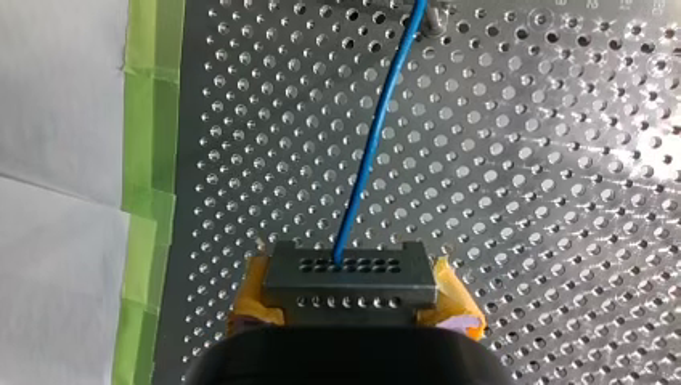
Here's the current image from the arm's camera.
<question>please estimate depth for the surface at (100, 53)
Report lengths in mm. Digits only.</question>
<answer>406</answer>
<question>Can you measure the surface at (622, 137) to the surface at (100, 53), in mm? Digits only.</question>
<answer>408</answer>
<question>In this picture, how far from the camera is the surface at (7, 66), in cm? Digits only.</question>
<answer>43</answer>
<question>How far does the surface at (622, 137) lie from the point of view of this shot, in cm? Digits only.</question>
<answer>33</answer>
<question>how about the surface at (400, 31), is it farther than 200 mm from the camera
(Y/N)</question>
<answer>Y</answer>
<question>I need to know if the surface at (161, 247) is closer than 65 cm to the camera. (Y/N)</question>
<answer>Y</answer>
